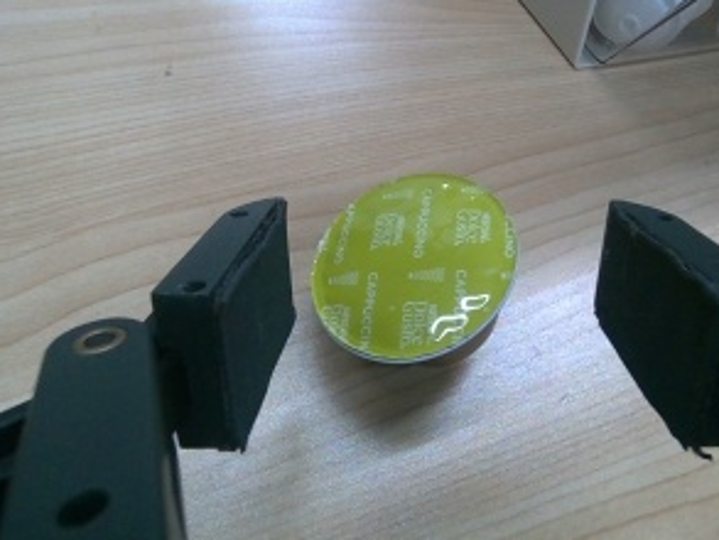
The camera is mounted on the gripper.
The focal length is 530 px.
In this image, is the yellow-green capsule lid narrower than 1.8 cm? (Y/N) N
distance from camera to the yellow-green capsule lid? 12.4 cm
